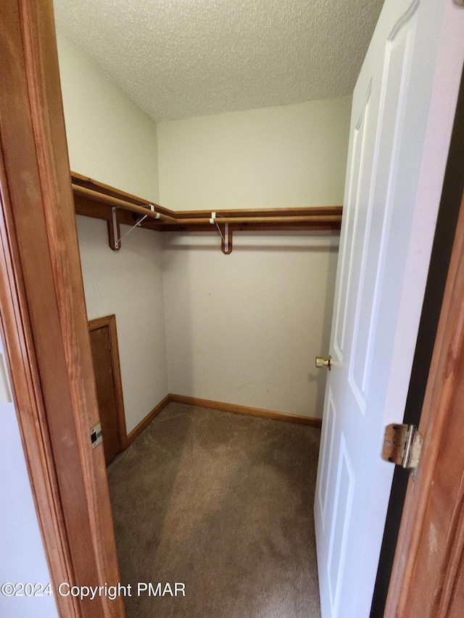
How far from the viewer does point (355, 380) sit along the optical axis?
29.5 inches

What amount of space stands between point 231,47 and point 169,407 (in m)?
2.63

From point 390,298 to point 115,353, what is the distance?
170cm

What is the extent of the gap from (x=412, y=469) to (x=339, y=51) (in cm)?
184

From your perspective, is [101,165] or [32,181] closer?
[32,181]

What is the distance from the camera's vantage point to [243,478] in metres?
1.67

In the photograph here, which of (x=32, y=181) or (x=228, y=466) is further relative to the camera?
(x=228, y=466)

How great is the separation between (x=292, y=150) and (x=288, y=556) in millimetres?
2428

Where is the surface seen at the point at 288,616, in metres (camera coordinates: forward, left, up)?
(1.03, -0.23, -1.26)

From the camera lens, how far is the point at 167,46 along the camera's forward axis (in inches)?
50.0

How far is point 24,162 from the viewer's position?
0.48 metres

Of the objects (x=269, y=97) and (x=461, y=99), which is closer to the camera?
(x=461, y=99)

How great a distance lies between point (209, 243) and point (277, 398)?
4.75ft

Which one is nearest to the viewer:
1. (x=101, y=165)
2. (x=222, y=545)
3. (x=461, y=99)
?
(x=461, y=99)

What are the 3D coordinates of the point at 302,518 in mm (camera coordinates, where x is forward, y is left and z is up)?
(1418, -399, -1184)

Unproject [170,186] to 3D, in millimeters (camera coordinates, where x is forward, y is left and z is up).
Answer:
(2080, 514, 1015)

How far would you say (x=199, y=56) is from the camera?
133cm

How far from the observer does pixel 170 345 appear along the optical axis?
94.2 inches

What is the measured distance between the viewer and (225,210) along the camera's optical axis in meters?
1.83

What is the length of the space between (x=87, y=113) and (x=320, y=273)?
1.77m

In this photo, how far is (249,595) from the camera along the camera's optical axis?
1.10 m

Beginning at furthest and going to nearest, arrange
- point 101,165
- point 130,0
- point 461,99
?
point 101,165, point 130,0, point 461,99

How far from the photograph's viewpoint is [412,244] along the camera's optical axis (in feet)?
1.44
